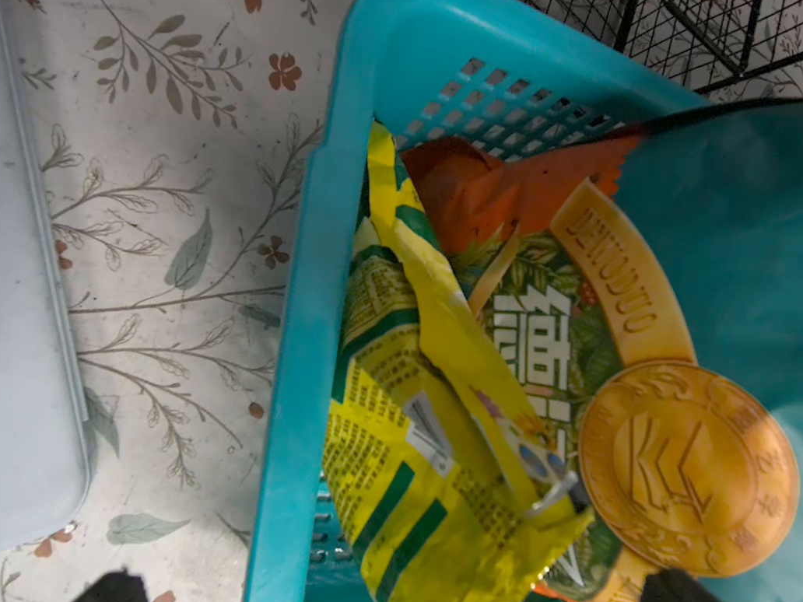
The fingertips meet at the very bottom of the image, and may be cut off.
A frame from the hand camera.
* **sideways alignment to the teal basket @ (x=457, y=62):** Right by 1.0 inches
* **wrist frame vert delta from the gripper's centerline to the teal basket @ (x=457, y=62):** Up by 2.9 inches
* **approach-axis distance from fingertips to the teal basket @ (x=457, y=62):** 5.4 inches
